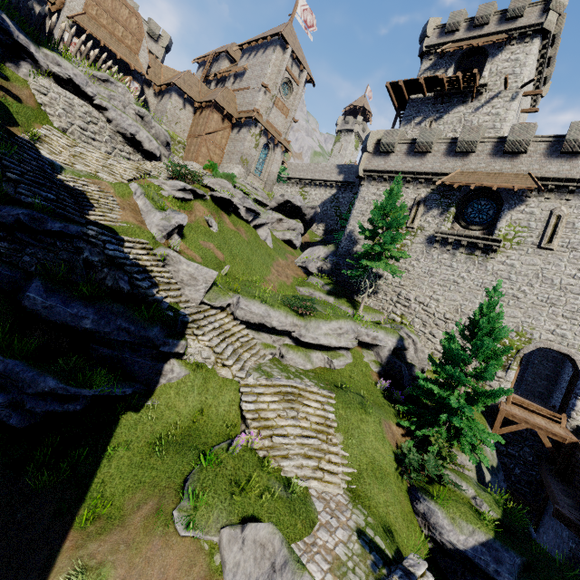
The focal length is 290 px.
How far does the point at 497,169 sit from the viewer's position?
20.0 metres

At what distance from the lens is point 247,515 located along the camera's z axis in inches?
289

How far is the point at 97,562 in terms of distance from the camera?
6.10m

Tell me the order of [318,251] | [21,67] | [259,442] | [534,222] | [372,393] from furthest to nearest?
[318,251] → [534,222] → [21,67] → [372,393] → [259,442]

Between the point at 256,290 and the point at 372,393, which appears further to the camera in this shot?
the point at 256,290

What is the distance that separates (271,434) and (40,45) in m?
24.8

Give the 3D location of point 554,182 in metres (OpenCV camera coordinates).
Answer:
(16.64, -6.76, 18.27)

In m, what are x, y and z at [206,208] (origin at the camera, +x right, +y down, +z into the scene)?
(-5.75, -5.56, 19.89)

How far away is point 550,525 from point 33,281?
23.0m

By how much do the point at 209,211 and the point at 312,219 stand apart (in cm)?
1732

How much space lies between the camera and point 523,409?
17.1m

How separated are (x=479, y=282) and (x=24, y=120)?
93.6 feet

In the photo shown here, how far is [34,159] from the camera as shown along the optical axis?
11.8 meters

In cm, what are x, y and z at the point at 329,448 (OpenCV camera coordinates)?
(145, 583, 1070)

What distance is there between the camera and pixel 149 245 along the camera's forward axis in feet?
44.9

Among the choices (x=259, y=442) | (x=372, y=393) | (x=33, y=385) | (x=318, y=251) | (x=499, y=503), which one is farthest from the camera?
(x=318, y=251)

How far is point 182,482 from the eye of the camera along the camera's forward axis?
7.69 meters

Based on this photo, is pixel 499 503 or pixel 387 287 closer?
pixel 499 503

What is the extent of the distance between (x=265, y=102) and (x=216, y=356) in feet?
101

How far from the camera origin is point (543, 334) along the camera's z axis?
57.8 ft

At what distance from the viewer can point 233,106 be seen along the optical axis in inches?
1278

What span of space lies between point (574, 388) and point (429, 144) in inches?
741

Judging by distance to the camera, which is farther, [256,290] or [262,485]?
[256,290]
